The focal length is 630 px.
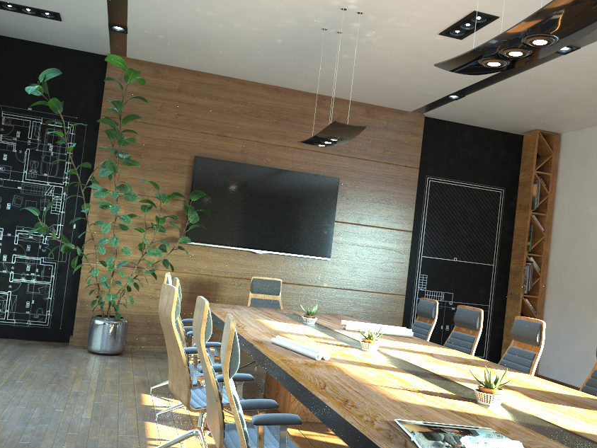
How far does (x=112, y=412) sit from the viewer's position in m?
4.97

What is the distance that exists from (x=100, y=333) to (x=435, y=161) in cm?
530

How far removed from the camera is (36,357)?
22.3 ft

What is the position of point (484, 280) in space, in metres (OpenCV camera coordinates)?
(2.84, 0.87, 9.57)

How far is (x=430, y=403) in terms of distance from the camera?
2.81m

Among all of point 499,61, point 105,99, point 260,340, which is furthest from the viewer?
point 105,99

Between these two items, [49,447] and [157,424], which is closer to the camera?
[49,447]

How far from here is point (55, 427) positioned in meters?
4.42

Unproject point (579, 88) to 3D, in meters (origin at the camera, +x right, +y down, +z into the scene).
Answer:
(3.25, -1.56, 7.27)

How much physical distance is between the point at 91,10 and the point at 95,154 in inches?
79.9

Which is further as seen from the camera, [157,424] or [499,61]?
[157,424]

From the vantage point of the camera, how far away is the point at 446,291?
938 cm

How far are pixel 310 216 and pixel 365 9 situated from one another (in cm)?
347

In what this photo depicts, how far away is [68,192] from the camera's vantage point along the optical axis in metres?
7.98

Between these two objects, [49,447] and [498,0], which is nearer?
[49,447]

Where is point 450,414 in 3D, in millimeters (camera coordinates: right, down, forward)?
(646, 809, 2640)

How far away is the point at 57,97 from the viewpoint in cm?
798

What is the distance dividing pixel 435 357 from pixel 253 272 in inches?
171

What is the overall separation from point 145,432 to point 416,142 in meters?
6.08

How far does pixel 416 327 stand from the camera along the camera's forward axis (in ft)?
22.1

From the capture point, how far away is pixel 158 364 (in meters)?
7.17

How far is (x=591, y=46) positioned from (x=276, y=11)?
3.02 meters

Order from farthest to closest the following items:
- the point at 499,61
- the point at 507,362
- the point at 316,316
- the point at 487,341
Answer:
the point at 487,341 > the point at 316,316 > the point at 507,362 > the point at 499,61
